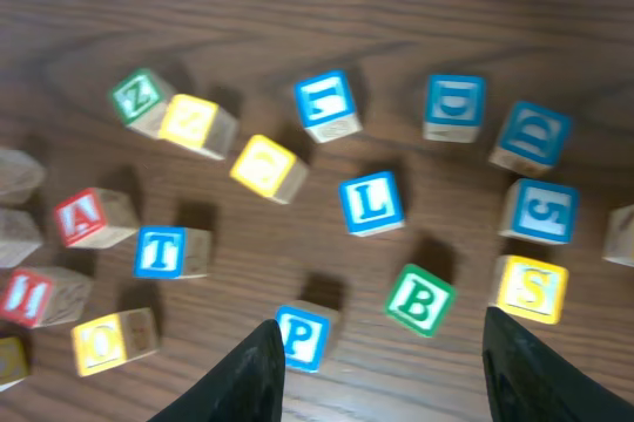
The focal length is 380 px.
Query: Counting pixel rows from the top of the image, which of the K-sided block at (535, 130) or the yellow-faced cube at (531, 280) has the lower row index?
[A] the yellow-faced cube
[B] the K-sided block
Result: B
Query: Which of the gripper's sides, left or right, faces the K-sided block at (535, 130) from the wrist camera's view?
[A] left
[B] right
Result: B
